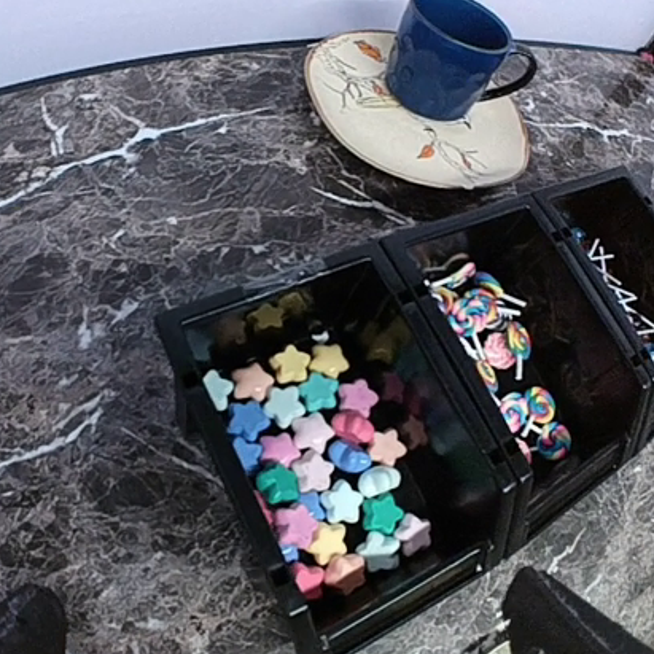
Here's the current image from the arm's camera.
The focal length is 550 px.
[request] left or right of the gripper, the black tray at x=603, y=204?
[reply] right
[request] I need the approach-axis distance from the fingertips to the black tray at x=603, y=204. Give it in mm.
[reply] 314 millimetres
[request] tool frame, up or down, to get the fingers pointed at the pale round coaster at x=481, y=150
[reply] up
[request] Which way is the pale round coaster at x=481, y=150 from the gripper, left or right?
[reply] right
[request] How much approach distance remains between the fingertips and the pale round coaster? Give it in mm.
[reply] 384 millimetres
